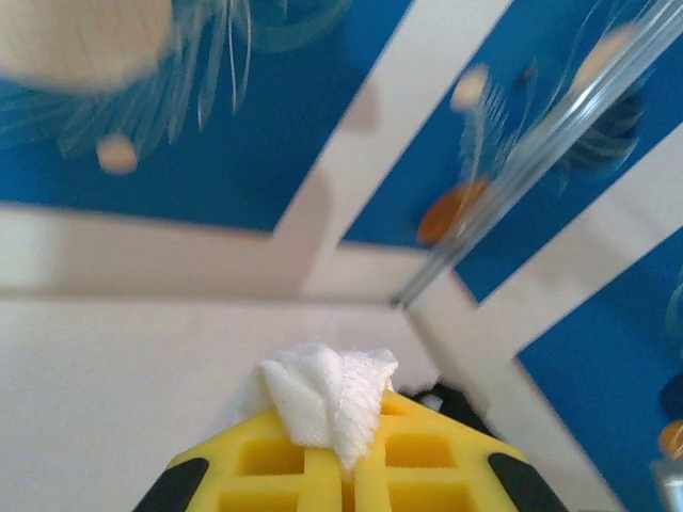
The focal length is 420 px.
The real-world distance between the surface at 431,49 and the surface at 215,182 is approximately 30.2 centimeters.
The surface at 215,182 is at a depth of 50.4 centimeters.
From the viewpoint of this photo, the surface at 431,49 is 49.2 centimeters away.
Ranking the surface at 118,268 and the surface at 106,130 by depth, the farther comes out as the surface at 118,268.
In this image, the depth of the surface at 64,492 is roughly 38.7 centimeters.
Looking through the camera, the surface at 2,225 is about 43.0 centimeters away.
